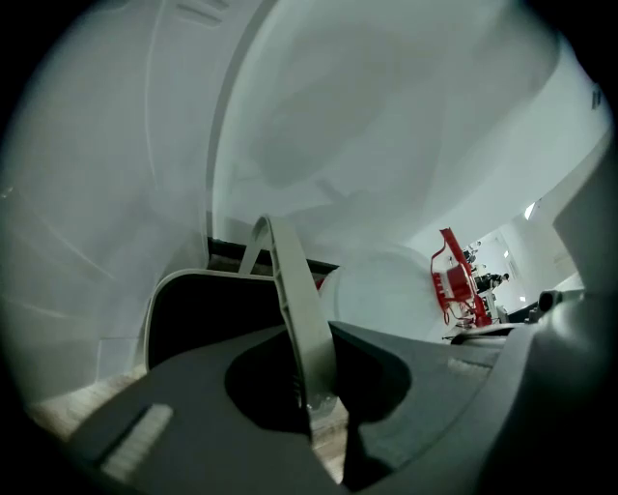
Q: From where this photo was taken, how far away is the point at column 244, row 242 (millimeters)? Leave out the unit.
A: 389
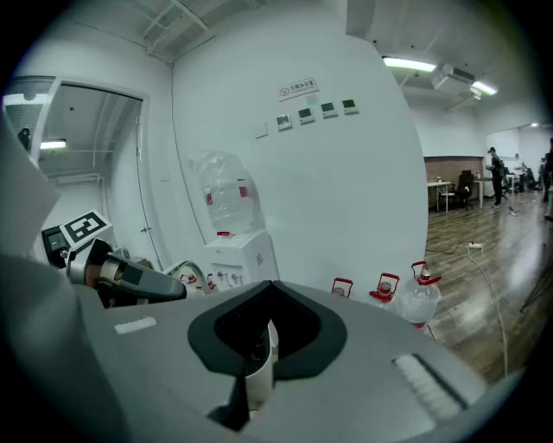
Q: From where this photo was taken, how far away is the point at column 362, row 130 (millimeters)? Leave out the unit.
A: 546
